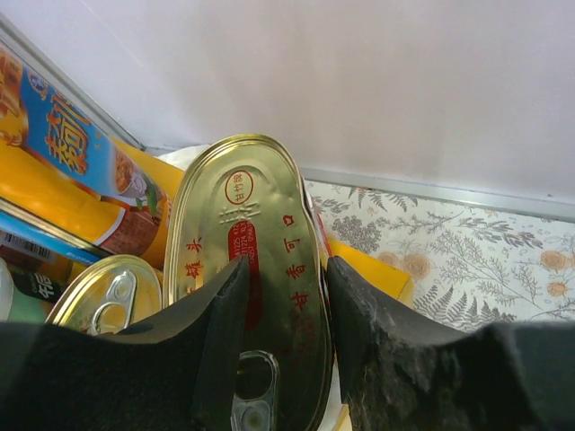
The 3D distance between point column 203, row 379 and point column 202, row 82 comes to 52.9 cm.
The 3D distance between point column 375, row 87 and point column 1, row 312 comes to 41.2 cm.
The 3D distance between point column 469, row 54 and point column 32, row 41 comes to 67.1 cm.
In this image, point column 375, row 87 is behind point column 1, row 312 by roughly 28.1 cm.
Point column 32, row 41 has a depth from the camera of 58.6 cm.
